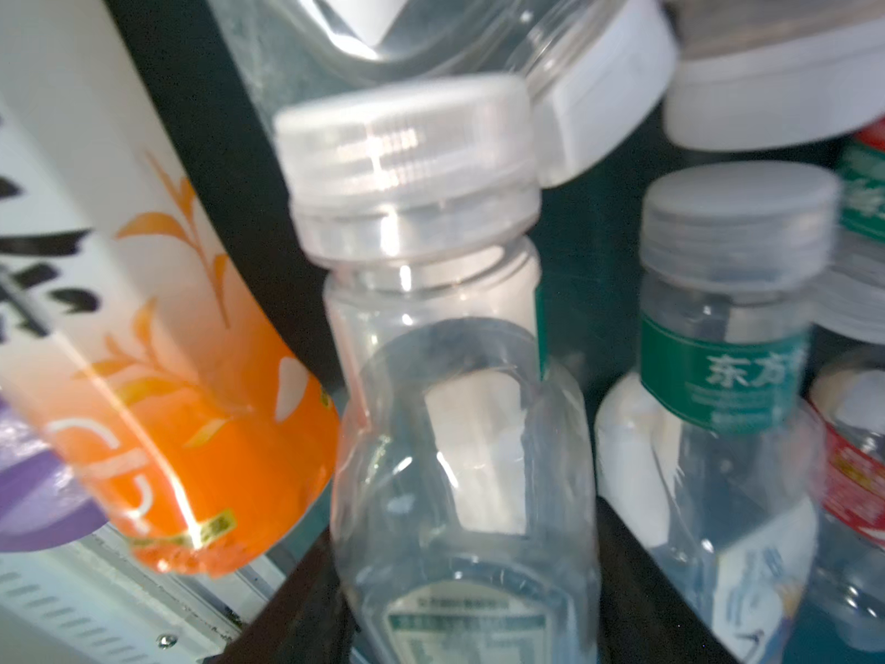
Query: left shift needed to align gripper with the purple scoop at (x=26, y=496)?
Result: yes
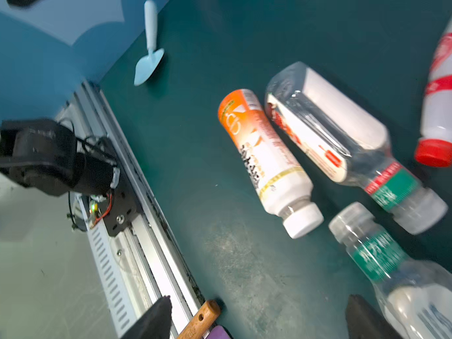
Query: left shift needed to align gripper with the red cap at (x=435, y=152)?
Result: no
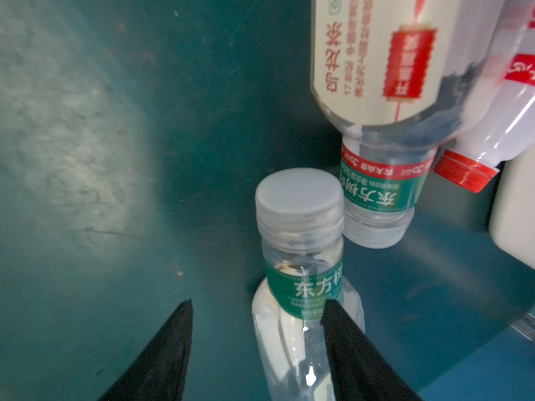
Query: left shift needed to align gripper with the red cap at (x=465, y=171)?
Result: no
